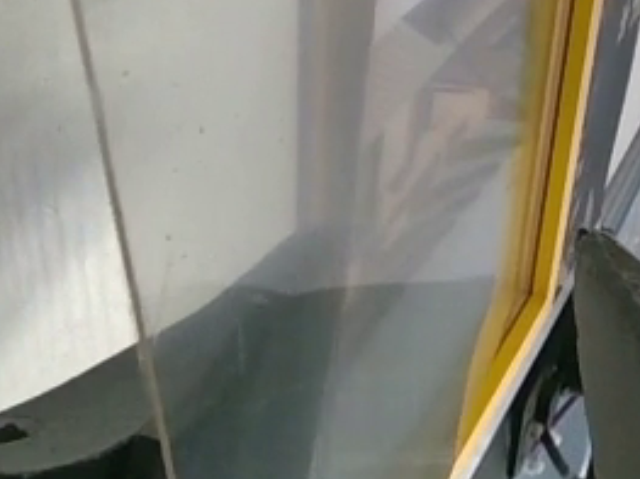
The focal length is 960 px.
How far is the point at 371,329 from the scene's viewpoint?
27.9 centimetres

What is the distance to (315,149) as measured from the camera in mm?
210

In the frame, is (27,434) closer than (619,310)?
Yes

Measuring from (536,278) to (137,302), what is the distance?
0.293 meters

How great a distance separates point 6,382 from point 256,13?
0.250 ft

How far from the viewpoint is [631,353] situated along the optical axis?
0.105 m

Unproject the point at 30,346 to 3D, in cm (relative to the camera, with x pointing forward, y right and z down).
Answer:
(15.4, -4.3, 1.6)

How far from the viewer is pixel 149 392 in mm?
89

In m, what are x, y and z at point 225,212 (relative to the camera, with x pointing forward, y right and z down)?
(0.185, -0.017, -0.005)

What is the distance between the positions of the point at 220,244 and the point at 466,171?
0.513ft

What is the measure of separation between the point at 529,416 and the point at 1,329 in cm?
47.4

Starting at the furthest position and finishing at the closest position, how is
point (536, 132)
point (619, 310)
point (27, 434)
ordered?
point (536, 132) > point (619, 310) > point (27, 434)

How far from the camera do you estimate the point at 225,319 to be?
0.109m

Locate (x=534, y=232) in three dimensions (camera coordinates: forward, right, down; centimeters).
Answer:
(41.4, 9.5, -0.3)

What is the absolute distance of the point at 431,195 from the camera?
0.297 metres

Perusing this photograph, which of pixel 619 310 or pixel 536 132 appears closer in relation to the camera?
pixel 619 310

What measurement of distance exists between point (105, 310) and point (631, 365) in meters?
0.094

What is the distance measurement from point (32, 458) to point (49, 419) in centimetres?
1.4

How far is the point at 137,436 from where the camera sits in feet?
0.251

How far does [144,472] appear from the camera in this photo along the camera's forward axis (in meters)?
0.074

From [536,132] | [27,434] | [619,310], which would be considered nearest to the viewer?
[27,434]

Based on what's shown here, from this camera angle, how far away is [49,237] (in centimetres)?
15.0
